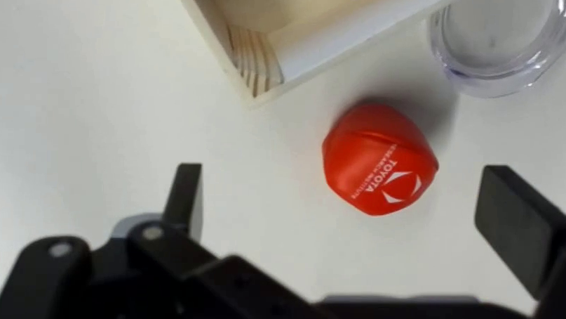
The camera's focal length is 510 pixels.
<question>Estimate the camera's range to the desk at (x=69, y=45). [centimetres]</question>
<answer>24 centimeters</answer>
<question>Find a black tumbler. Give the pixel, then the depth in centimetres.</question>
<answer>not found</answer>
